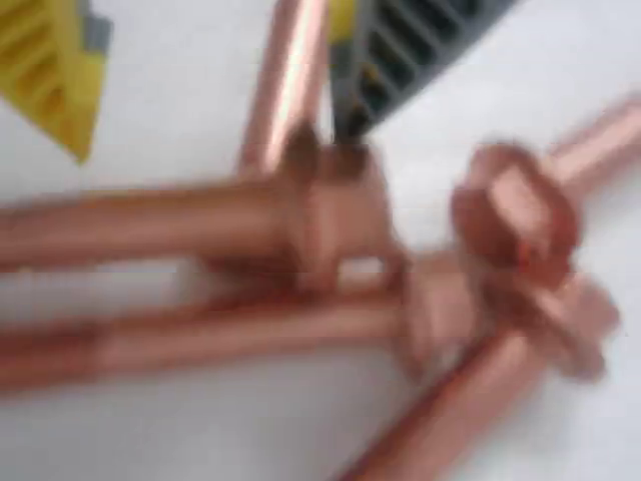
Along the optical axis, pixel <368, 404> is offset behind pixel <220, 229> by 5cm.
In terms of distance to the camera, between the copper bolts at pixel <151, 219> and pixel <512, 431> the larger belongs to pixel <512, 431>.
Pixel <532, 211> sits 12cm from the camera.
